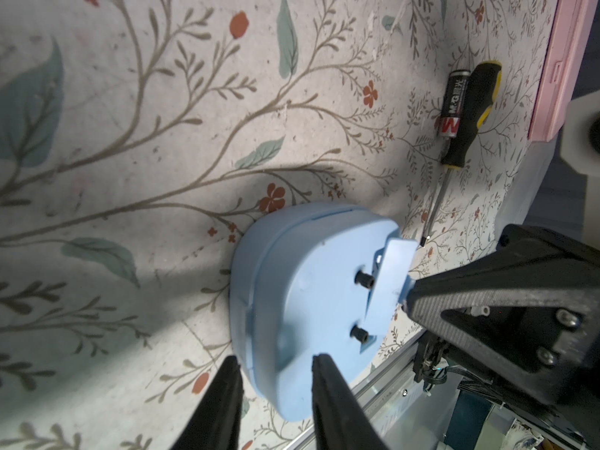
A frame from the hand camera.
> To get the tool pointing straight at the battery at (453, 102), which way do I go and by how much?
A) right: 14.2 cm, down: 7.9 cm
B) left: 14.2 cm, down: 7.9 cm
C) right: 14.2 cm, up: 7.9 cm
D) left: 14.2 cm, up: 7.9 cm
C
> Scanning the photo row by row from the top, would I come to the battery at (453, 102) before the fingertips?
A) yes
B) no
A
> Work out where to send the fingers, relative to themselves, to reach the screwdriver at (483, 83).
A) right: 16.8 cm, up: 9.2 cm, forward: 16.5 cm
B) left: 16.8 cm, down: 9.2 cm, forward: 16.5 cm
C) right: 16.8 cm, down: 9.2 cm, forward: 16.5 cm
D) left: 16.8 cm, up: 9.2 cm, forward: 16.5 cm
A
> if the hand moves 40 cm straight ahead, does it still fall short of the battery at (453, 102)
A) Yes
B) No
B
